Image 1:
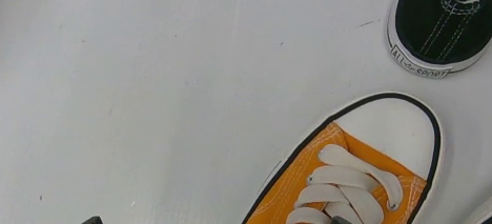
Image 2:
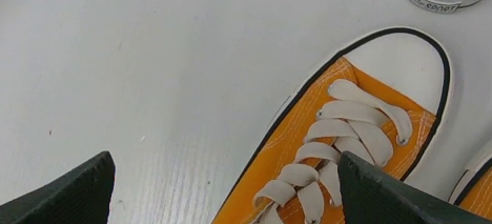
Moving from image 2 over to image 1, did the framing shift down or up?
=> up
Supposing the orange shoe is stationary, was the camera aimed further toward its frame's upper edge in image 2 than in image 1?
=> no
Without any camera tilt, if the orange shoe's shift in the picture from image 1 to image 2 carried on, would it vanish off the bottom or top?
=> top
